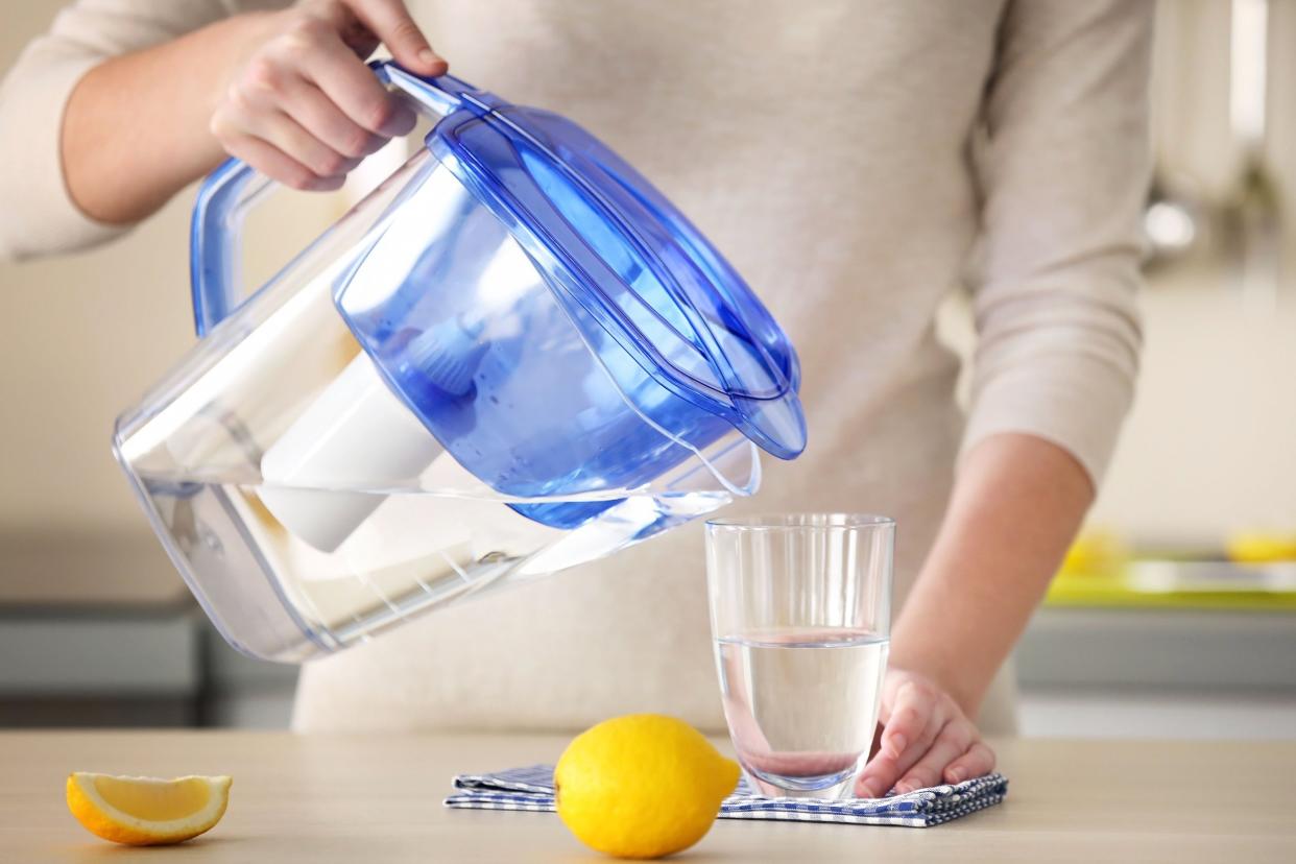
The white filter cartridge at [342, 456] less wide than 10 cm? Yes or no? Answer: Yes.
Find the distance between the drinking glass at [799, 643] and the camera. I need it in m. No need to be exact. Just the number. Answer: 1.06
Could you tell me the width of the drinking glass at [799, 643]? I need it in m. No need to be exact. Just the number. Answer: 0.07
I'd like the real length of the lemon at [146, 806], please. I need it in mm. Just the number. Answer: 65
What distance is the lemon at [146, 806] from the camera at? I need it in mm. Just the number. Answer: 1022
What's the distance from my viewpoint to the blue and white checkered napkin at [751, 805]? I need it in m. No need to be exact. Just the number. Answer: 1.07
